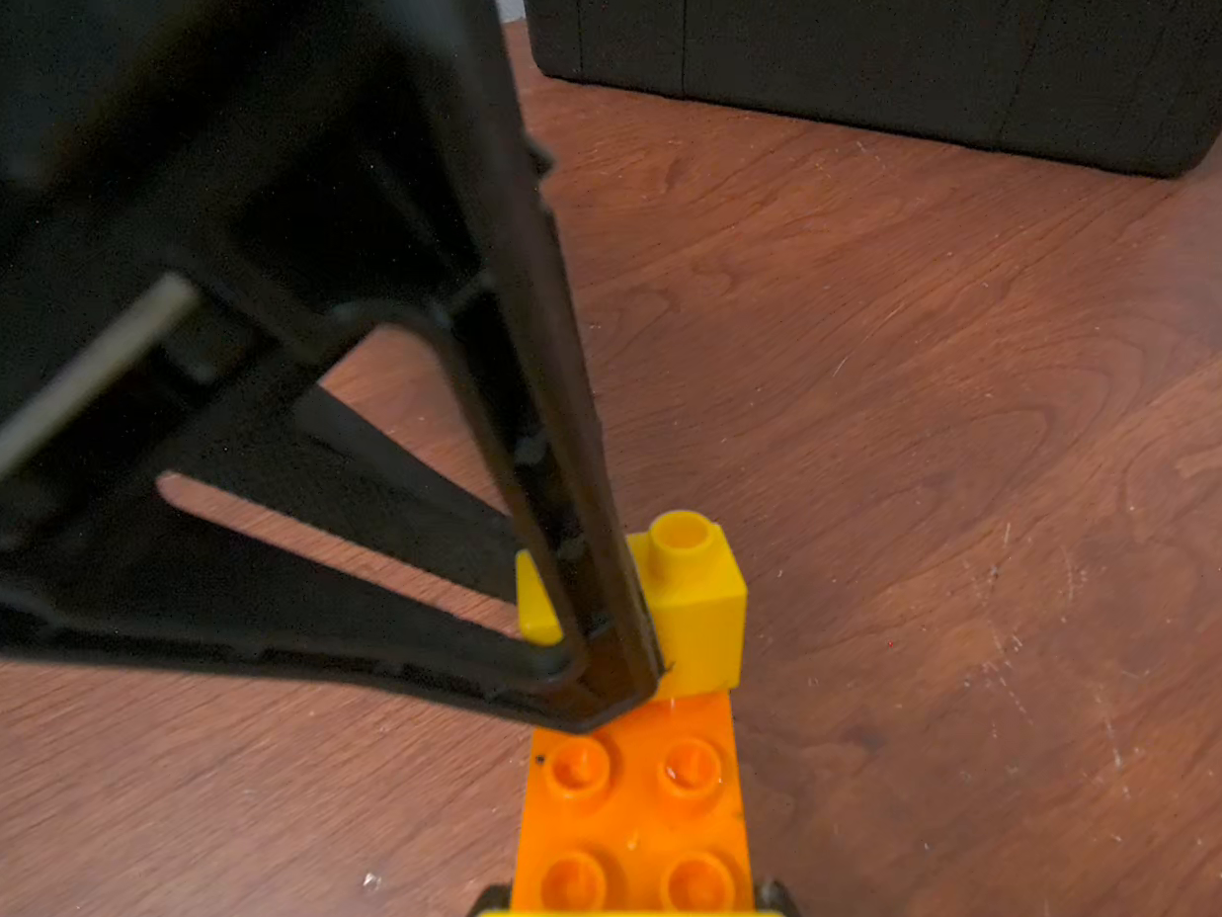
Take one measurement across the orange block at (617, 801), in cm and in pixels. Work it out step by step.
True span ≈ 2.9 cm
Edges: (525, 801), (741, 801)
Span in the image = 741 - 525 = 216 px
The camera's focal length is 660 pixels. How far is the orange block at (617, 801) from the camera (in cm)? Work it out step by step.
Distance = focal length * true span / span in the image = 660 * 2.9 / 216 = 8.9 cm
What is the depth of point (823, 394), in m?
0.24
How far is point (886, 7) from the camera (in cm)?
32.5
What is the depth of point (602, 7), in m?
0.38
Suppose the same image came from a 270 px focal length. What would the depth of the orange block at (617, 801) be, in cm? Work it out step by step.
Distance = focal length * true span / span in the image = 270 * 2.9 / 216 = 3.6 cm
